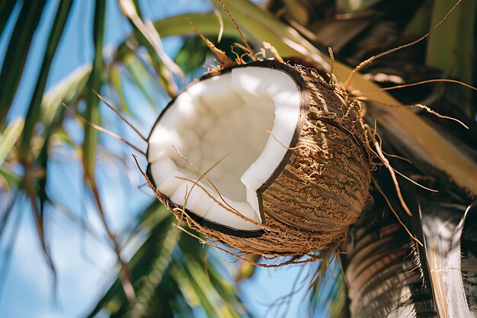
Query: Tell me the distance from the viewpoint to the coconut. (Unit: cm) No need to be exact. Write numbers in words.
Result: forty-six centimetres
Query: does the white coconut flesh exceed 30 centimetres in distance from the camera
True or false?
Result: true
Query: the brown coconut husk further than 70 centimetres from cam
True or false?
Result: false
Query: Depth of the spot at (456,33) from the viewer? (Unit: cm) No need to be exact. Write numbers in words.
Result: sixty centimetres
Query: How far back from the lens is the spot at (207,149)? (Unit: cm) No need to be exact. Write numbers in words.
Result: fifty-three centimetres
